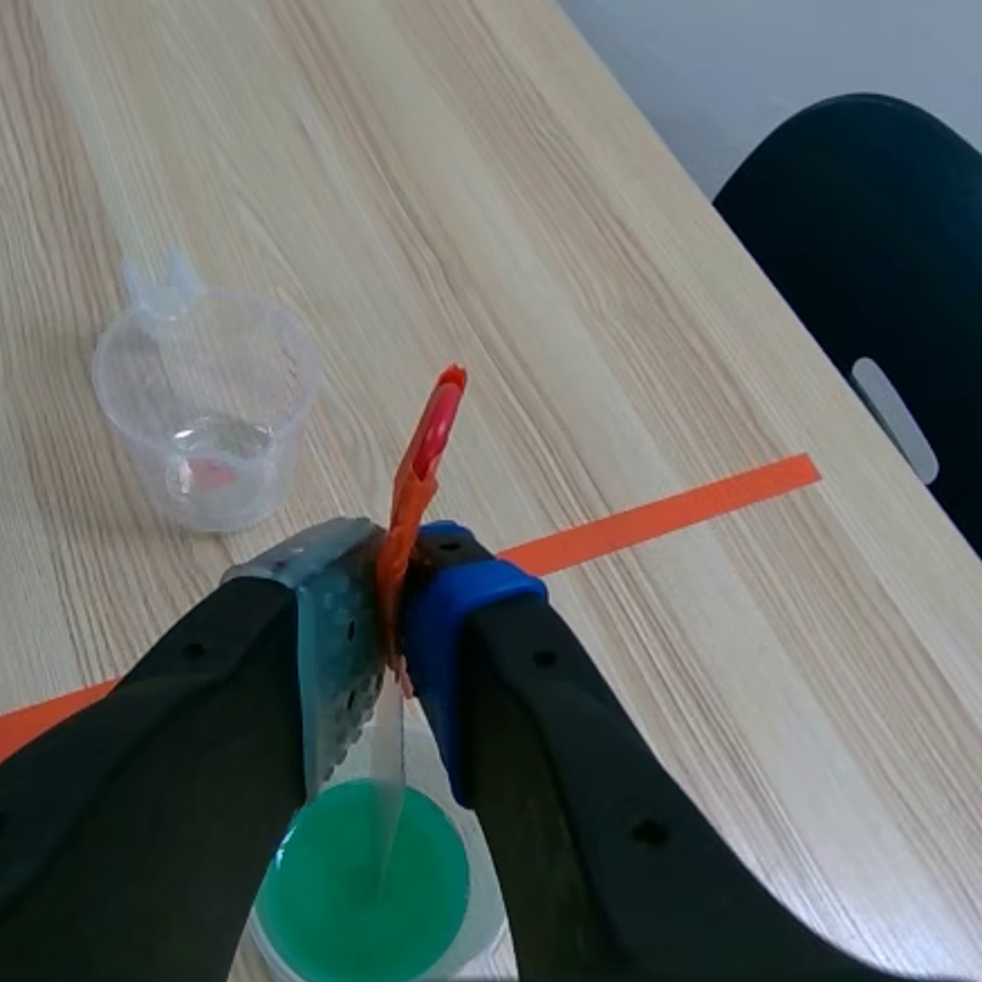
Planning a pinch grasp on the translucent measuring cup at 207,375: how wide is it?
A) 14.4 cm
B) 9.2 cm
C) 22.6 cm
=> B)
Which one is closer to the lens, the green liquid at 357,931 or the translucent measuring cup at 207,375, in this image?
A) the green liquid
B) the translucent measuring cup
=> A)
